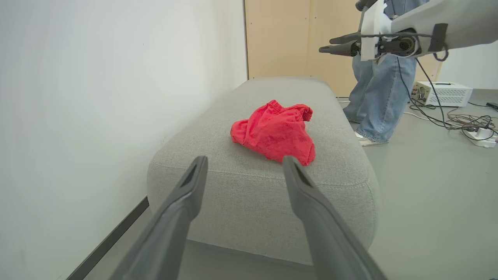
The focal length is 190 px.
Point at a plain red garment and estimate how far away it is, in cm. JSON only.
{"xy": [272, 133], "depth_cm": 38.9}
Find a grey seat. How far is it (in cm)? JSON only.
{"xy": [246, 222], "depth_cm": 43.3}
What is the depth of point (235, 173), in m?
0.42
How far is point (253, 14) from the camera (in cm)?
174.5
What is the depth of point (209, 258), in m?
0.61
